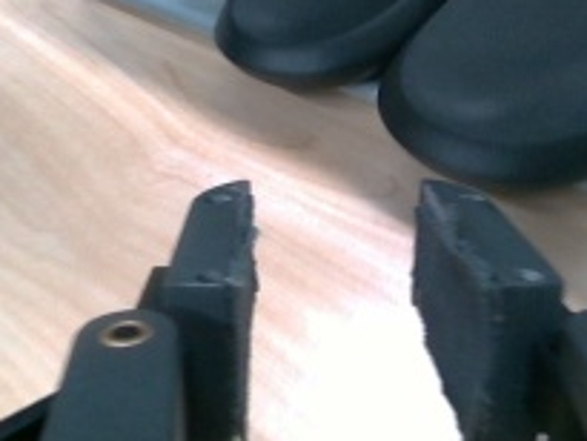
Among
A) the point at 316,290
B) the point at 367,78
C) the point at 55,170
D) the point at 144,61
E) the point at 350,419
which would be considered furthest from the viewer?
the point at 144,61

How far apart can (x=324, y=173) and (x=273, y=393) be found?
0.282 feet

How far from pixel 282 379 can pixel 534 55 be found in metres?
0.130

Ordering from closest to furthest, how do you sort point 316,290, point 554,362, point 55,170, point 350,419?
point 554,362 < point 350,419 < point 316,290 < point 55,170

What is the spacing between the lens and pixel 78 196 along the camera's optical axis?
261 millimetres

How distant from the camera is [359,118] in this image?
0.249 metres

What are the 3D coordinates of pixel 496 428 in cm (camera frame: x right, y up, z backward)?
(2.6, -2.7, -8.2)

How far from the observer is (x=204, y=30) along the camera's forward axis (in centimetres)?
29.7

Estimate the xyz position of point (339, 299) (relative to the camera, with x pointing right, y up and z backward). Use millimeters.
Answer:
(15, -26, -206)

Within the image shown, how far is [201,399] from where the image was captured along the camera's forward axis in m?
0.077

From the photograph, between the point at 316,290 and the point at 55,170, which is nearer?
the point at 316,290

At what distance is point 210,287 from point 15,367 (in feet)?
0.582

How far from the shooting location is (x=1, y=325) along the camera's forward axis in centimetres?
23.2

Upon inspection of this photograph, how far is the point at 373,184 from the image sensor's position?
22.8 cm

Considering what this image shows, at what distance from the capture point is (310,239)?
22.2cm

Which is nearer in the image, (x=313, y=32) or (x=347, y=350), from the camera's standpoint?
(x=347, y=350)

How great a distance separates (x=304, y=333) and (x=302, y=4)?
4.96 inches

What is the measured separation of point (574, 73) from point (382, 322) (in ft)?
0.318

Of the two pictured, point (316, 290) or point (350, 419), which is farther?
point (316, 290)

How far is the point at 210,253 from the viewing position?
0.261 feet

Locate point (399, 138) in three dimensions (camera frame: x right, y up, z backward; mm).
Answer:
(34, 26, -201)

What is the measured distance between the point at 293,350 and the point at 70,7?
25.5 cm

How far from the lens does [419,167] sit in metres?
0.228
